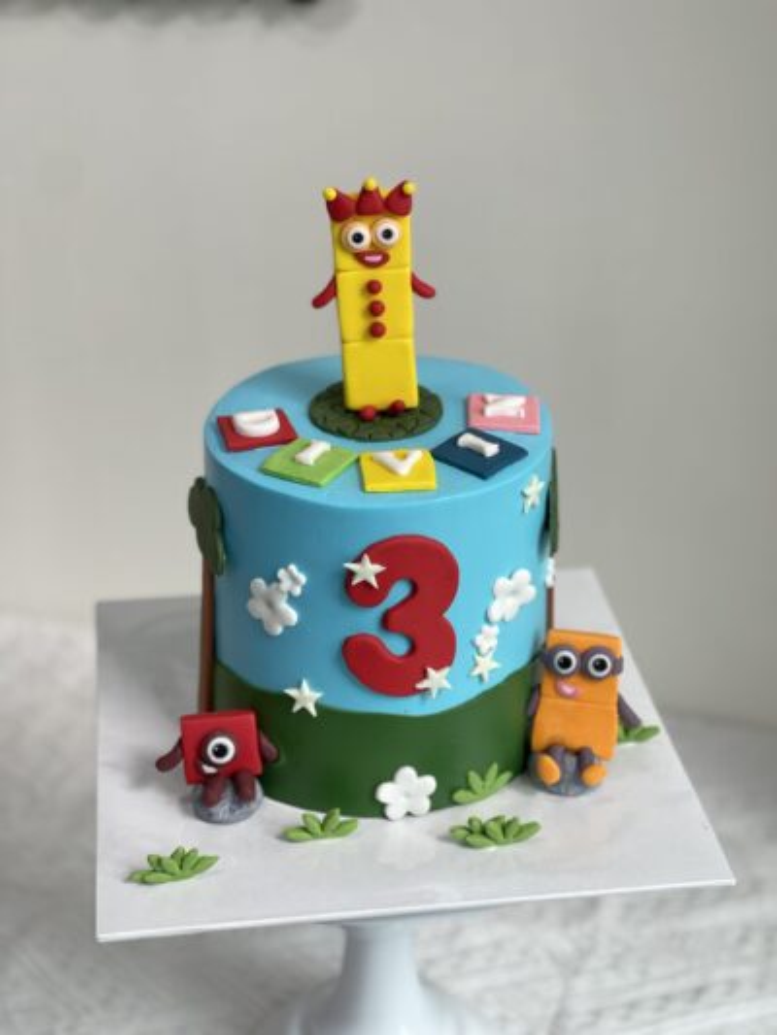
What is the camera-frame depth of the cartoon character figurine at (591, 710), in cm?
87.3
